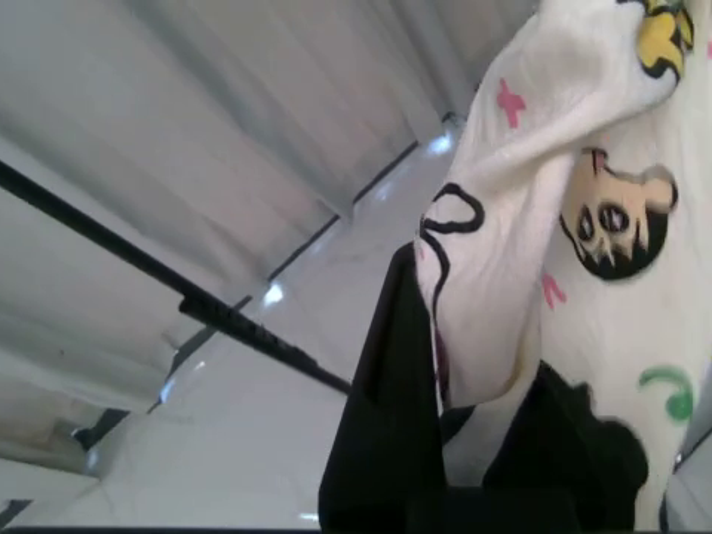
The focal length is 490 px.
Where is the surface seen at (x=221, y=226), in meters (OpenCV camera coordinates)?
(-0.404, -0.124, 1.505)

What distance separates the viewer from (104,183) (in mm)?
1253

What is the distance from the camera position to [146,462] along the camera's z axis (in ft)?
5.208

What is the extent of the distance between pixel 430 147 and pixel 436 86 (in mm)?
201

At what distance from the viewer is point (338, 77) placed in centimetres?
139.8

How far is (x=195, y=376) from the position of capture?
1.673 metres

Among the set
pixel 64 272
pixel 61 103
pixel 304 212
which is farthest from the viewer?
pixel 304 212

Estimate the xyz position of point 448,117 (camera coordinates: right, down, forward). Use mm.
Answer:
(321, -510, 1629)

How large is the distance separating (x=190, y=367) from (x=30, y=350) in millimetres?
478

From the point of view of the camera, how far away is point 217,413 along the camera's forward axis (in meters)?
1.543

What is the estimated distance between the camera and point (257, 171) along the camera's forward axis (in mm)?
1453

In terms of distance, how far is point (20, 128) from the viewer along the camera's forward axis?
110.1 cm

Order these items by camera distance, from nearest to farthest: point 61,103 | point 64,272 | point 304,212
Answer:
point 61,103, point 64,272, point 304,212

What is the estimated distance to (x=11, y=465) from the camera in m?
1.464

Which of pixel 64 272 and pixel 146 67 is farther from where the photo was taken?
pixel 64 272

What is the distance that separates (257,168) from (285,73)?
283 millimetres

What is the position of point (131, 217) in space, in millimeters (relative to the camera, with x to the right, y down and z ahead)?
(-596, -133, 1331)

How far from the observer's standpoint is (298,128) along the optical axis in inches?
56.50

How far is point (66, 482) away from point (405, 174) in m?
1.491

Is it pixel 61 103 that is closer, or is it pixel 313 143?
pixel 61 103

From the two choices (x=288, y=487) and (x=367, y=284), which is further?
(x=367, y=284)

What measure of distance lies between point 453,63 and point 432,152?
0.292 m

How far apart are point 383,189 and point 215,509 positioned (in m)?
1.101
